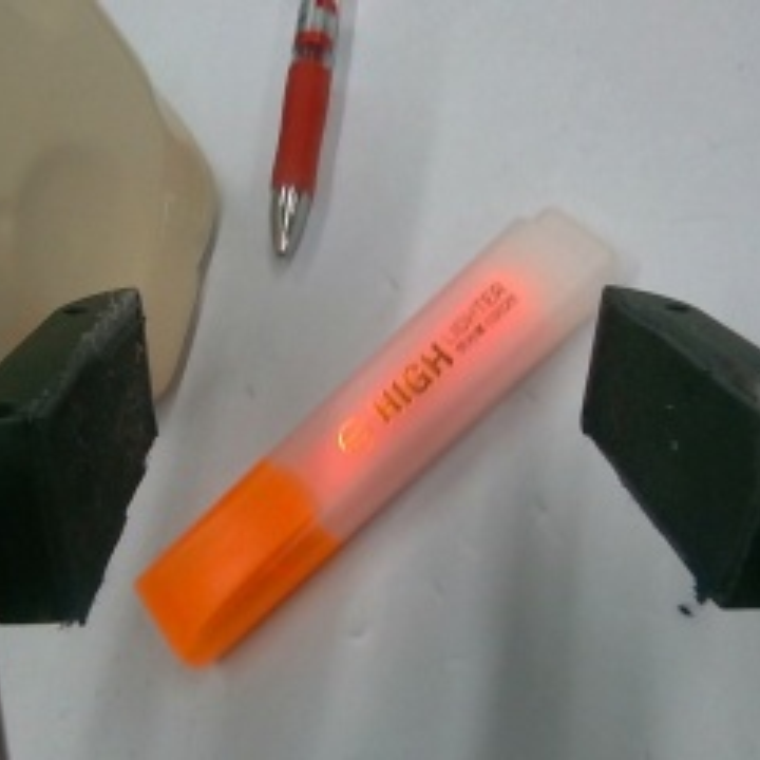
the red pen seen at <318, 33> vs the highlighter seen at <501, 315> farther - the red pen
